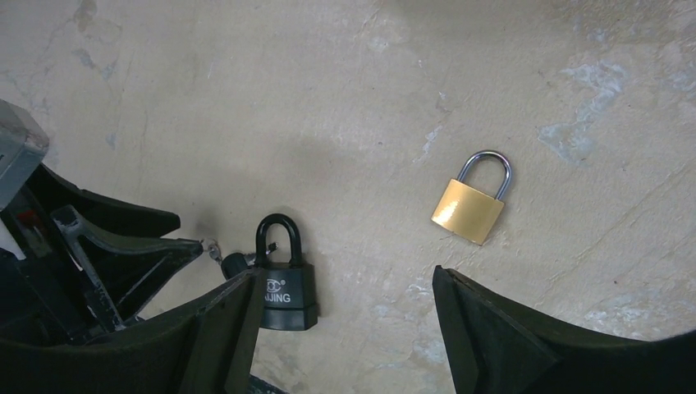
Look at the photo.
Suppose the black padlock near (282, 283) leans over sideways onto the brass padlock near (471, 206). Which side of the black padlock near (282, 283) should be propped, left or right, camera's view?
right
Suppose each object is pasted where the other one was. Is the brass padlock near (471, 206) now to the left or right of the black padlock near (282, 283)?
left
